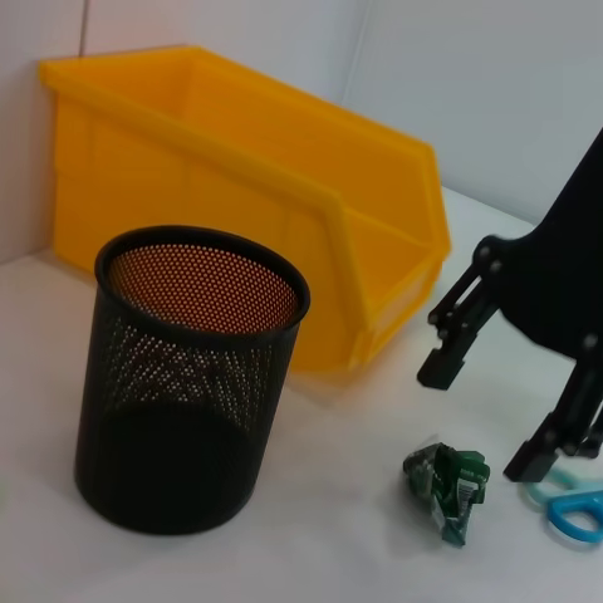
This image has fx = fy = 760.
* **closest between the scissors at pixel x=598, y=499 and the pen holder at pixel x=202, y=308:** pen holder
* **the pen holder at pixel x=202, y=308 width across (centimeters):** 7
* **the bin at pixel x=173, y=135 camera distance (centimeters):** 39
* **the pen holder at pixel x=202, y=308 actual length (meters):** 0.13
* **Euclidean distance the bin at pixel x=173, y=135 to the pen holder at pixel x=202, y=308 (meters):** 0.10
